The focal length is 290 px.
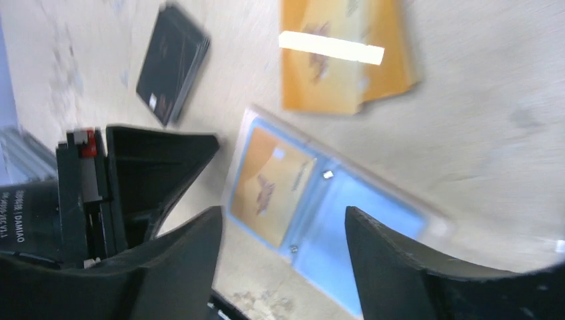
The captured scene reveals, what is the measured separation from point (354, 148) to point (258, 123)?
73 millimetres

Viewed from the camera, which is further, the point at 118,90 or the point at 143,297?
the point at 118,90

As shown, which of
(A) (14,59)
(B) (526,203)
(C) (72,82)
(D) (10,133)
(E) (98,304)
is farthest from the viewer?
(D) (10,133)

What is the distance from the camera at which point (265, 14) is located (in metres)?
0.198

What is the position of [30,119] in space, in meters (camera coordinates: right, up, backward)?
(-0.437, 0.075, -0.486)

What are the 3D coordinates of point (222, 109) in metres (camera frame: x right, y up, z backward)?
(-0.055, 0.046, -0.241)

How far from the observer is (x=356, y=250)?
0.415 ft

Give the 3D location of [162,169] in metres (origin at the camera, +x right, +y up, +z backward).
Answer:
(-0.089, -0.003, -0.204)

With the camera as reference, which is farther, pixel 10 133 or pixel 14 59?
pixel 10 133

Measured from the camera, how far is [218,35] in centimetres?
22.5

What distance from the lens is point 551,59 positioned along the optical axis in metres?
0.127

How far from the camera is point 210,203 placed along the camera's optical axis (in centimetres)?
28.0

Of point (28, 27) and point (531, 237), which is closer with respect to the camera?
point (531, 237)

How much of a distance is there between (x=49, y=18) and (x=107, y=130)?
1.009ft

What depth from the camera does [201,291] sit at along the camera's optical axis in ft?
0.361

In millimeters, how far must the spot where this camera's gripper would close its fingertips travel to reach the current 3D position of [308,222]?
69

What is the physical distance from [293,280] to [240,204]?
0.079 m

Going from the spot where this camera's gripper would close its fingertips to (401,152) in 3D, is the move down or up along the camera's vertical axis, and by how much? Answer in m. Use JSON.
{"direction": "up", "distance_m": 0.033}

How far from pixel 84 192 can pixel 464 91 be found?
0.698ft

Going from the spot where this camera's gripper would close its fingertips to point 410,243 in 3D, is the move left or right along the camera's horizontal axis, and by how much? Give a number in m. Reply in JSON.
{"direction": "right", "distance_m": 0.042}

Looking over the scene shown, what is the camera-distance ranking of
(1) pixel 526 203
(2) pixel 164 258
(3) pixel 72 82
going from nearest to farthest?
(2) pixel 164 258
(1) pixel 526 203
(3) pixel 72 82

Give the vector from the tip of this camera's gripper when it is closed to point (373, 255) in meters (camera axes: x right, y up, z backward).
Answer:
(0.032, -0.006, 0.047)

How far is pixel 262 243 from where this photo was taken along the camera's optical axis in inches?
9.71

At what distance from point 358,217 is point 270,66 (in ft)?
0.426

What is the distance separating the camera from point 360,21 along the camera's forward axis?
6.18 inches

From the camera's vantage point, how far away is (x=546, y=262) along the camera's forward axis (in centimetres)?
14.6

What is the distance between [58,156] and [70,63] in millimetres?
280
